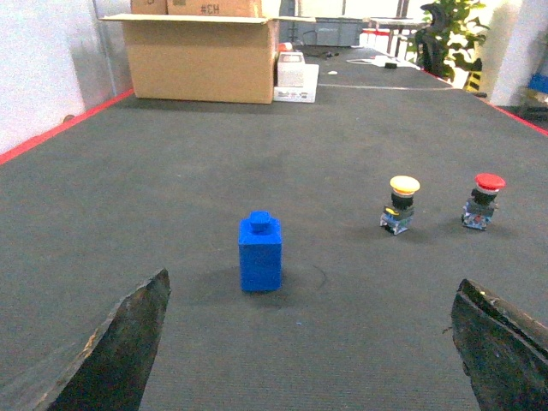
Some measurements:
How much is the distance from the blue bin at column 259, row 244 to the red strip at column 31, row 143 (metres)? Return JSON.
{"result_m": 0.769}

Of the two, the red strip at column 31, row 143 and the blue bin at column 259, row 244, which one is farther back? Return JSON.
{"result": "red strip"}

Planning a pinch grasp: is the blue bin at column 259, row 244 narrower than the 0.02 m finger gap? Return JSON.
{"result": false}

